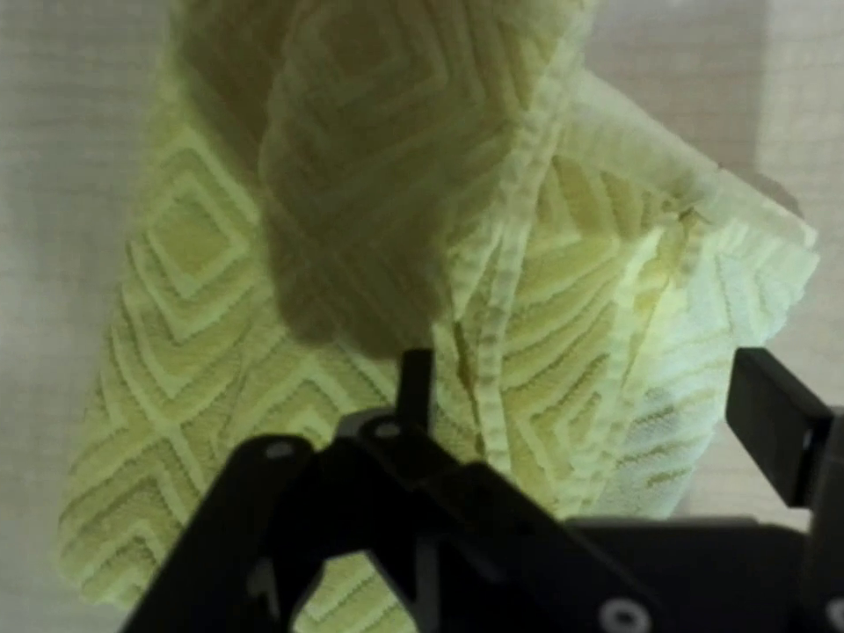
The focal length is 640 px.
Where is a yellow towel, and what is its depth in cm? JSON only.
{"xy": [416, 192], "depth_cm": 16.7}
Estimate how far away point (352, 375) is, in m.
0.163
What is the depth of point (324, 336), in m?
0.163
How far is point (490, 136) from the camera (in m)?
0.170
